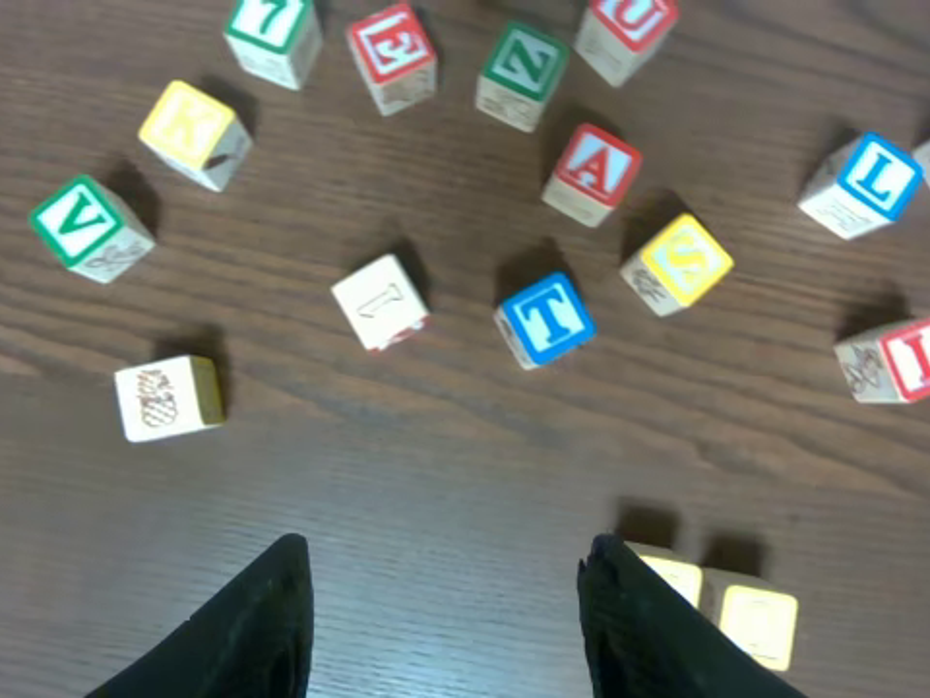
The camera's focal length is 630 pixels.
Prompt: Please state the horizontal and vertical adjustment that aligns the gripper's axis with the yellow block near [190, 119]. Answer in a sentence.
Response: Move the gripper 4.2 inches to the left and 1.7 inches up.

Prompt: sideways offset the pale block near [169, 394] vs gripper
Tell me briefly.
Response: Approximately 4.3 inches to the left.

Prompt: Compute the depth of the yellow block near [190, 119] in camera coordinates. Answer in a sentence.
Response: The camera is 10.4 inches from the yellow block near [190, 119].

